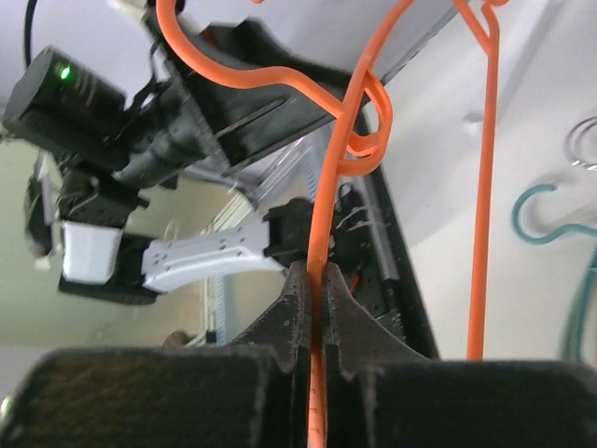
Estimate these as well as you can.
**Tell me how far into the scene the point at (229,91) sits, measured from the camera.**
23.8 cm

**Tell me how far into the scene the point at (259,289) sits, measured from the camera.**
80.3 cm

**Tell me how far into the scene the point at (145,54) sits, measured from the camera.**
62.3 cm

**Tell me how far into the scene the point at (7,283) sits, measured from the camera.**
151.8 cm

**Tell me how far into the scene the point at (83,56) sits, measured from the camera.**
61.7 cm

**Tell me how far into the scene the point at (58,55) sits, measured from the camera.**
26.7 cm

